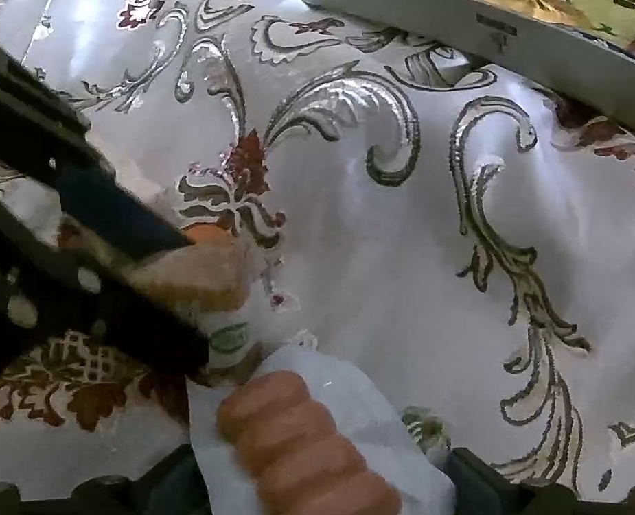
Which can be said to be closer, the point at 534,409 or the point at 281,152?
the point at 534,409

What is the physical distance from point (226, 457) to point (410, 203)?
11.6 centimetres

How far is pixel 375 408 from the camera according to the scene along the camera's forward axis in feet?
0.466

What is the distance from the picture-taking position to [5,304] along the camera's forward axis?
8.6 centimetres

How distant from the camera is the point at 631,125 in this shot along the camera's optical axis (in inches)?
7.62

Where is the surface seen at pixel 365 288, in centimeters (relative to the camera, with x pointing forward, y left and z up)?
(20.1, -1.9, -1.2)

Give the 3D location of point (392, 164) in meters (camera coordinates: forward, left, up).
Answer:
(0.194, -0.028, 0.036)

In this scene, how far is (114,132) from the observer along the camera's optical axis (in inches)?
11.28

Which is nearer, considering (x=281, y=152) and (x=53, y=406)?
(x=53, y=406)

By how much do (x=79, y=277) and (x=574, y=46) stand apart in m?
0.214

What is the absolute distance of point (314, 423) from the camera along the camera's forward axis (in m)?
0.133

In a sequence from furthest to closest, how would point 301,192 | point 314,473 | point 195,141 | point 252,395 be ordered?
point 195,141 > point 301,192 > point 252,395 > point 314,473

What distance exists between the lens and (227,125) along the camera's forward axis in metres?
0.250

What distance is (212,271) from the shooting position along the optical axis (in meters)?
0.160

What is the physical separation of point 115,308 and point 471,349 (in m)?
0.123

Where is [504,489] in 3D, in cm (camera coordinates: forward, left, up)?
(9.7, -4.1, -4.9)

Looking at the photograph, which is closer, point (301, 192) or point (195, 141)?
point (301, 192)

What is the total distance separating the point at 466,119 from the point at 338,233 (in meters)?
0.068

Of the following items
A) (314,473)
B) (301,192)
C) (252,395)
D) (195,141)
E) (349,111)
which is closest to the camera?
(314,473)

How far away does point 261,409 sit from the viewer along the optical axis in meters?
0.137

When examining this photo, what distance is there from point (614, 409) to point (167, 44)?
0.294 meters

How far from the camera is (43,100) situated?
151 mm

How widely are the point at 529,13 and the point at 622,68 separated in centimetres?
9.0
